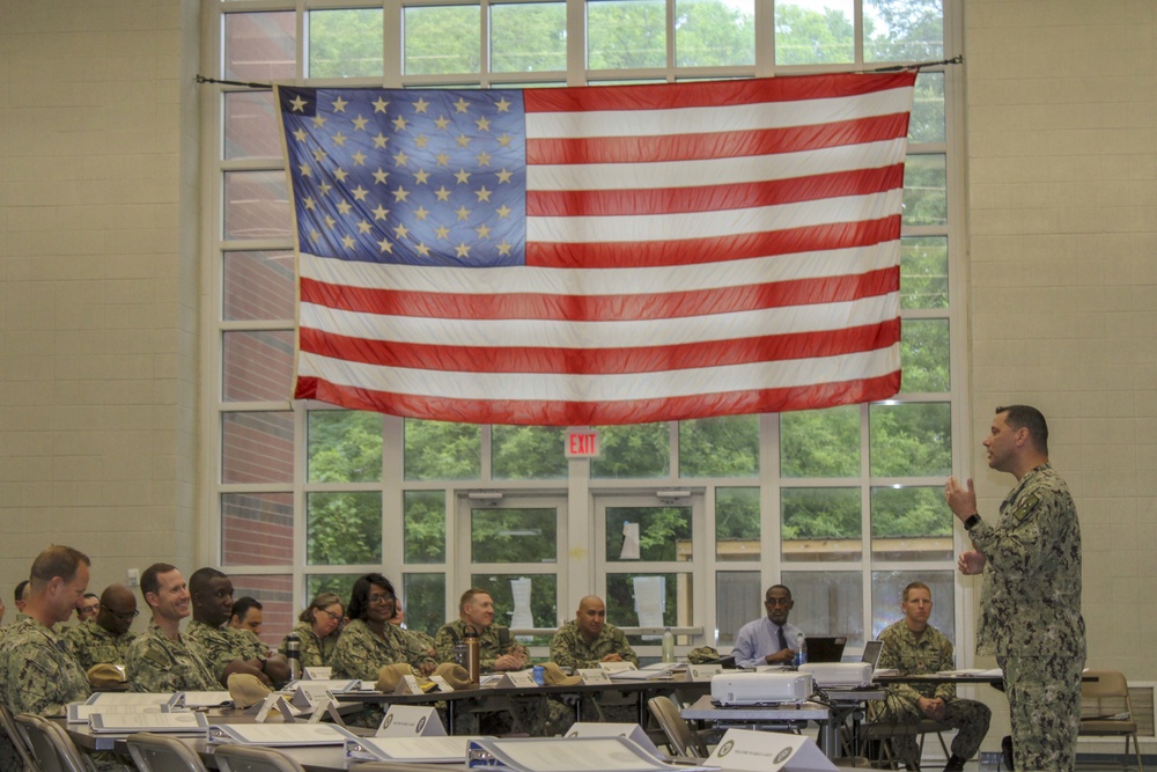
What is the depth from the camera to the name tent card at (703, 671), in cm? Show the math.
Edge pixels: (689, 671), (722, 670)
True size parallel to the image plane ≈ 17.8 cm
Size in pixels = sqrt((722 - 689)^2 + (671 - 670)^2) = 33 px
Focal length ≈ 1450 px
Distance from the camera = focal length * true size / size in pixels = 1450 * 17.8 / 33 = 782.1 cm
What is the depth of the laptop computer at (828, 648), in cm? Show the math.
Edge pixels: (804, 642), (846, 642)
True size parallel to the image plane ≈ 21.3 cm
Size in pixels = 846 - 804 = 42 px
Distance from the camera = focal length * true size / size in pixels = 1450 * 21.3 / 42 = 735.4 cm
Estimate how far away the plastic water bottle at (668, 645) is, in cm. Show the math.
Edge pixels: (668, 628), (668, 662)
True size parallel to the image plane ≈ 19.5 cm
Size in pixels = 662 - 628 = 34 px
Distance from the camera = focal length * true size / size in pixels = 1450 * 19.5 / 34 = 831.6 cm
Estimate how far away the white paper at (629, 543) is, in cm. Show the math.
Edge pixels: (633, 522), (629, 559)
True size parallel to the image plane ≈ 27.7 cm
Size in pixels = sqrt((633 - 629)^2 + (559 - 522)^2) = 37 px
Distance from the camera = focal length * true size / size in pixels = 1450 * 27.7 / 37 = 1085.5 cm
